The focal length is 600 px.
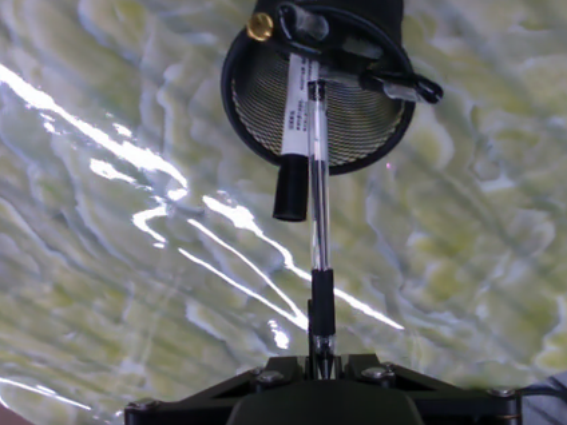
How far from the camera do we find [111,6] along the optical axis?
0.364m

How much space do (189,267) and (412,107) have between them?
0.954ft

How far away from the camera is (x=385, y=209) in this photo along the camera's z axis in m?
0.446

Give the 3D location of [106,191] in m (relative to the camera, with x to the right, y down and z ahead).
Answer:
(-0.132, -0.016, 0.466)

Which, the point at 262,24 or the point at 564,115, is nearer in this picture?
the point at 262,24

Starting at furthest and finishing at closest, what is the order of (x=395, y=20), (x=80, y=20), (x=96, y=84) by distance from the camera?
(x=96, y=84) → (x=80, y=20) → (x=395, y=20)

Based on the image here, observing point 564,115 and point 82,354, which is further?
point 82,354

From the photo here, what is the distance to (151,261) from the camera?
51.4 centimetres

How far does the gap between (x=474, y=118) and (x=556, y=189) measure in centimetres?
8.8

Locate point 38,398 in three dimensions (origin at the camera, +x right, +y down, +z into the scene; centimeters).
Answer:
(-26.7, 20.3, 68.4)

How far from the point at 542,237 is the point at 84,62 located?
34.5cm

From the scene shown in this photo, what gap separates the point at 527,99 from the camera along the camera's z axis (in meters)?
0.371

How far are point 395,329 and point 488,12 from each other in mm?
301

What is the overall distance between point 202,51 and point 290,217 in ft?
0.477

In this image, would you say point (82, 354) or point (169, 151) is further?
point (82, 354)

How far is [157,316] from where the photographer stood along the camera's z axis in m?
0.565

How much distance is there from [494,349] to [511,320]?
0.147ft

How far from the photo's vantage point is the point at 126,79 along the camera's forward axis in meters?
0.397

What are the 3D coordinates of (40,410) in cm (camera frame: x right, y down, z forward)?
(-27.2, 22.3, 70.4)

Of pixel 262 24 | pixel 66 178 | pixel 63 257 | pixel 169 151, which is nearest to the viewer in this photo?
pixel 262 24

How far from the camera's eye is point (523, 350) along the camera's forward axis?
543 mm

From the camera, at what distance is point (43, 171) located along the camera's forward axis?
1.506ft

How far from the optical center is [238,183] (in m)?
0.445
